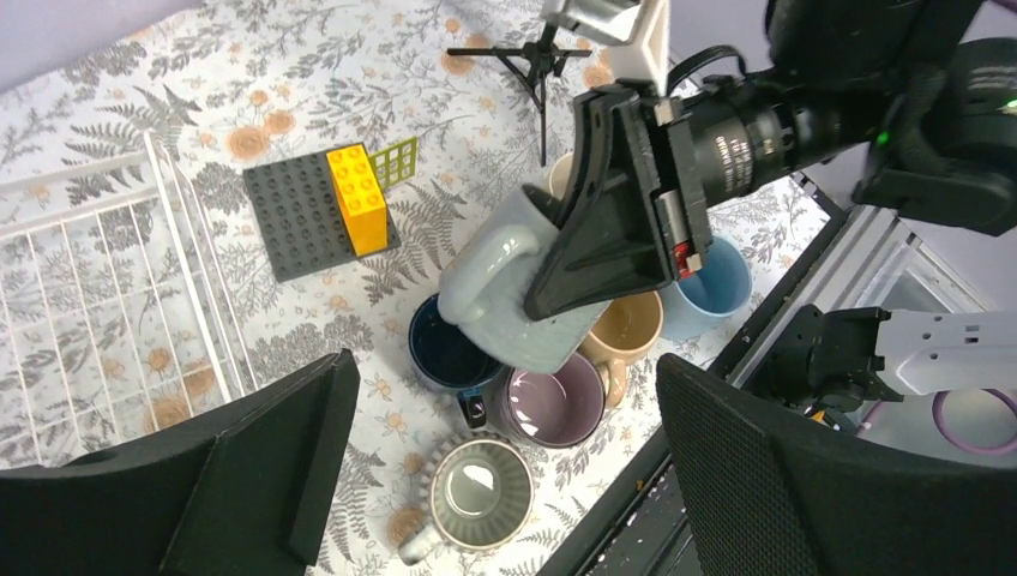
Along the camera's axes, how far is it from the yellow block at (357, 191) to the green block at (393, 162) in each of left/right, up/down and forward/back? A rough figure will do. right by 15mm / up by 42mm / forward by 69mm
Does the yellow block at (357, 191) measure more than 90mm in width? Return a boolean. false
